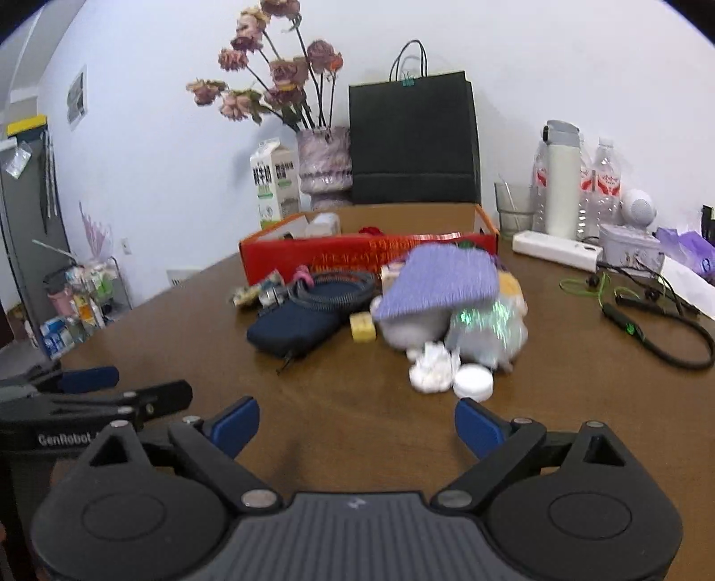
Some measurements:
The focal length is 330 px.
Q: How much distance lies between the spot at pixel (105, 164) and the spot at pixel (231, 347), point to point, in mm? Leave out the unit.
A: 1672
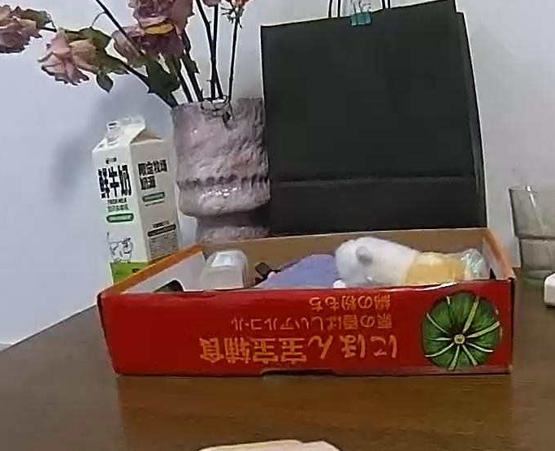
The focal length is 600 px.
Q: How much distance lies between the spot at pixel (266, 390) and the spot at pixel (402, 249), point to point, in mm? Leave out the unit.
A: 173
